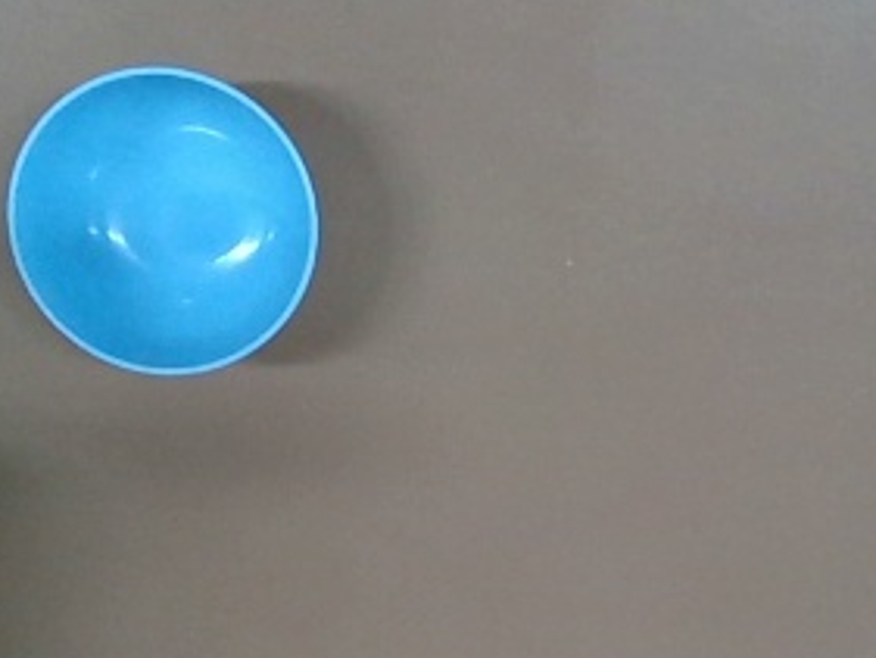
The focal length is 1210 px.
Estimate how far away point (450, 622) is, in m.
0.617
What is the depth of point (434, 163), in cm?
57.1
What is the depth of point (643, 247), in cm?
57.8
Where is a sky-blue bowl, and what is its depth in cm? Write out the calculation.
Location: (160, 204)
Endpoints: (10, 221), (316, 221)
Span in pixels = 316 − 10 = 306 px
Actual span ≈ 13.2 cm
Depth = focal length × actual span / span in pixels = 1210 × 13.2 / 306 = 52.2 cm
